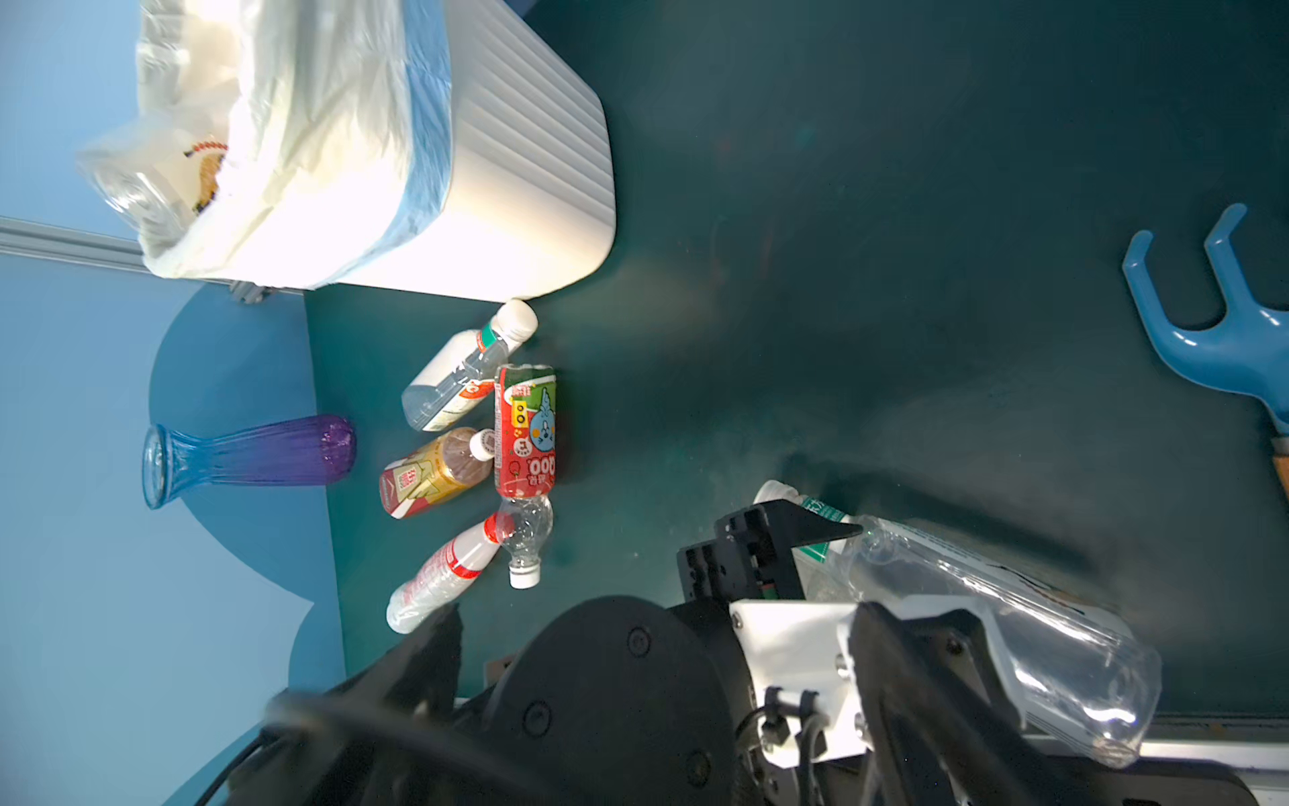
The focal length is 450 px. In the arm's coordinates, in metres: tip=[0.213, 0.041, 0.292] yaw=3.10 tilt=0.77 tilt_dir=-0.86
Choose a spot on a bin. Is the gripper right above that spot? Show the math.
Bin: pixel (501, 176)
Going straight down, the gripper lands at: (657, 619)
Error right in the image ≈ -0.199 m
Error up in the image ≈ 0.194 m
Image right, in the arm's axes = (cos(yaw), sin(yaw)) = (cos(3.10), sin(3.10)) = (-0.999, 0.042)
Image up, in the arm's axes = (-sin(yaw), cos(yaw)) = (-0.042, -0.999)
Move = error right × image right + error up × image up = -0.199 × (-0.999, 0.042) + 0.194 × (-0.042, -0.999) = (0.191, -0.202) m
Goal = tip + move = (0.213, 0.041) + (0.191, -0.202) = (0.404, -0.161) m
Length of the move = √(0.191² + (-0.202)²) = 0.278 m
Lined up (within 0.02 m)? 0.278 ≥ 0.02, so no
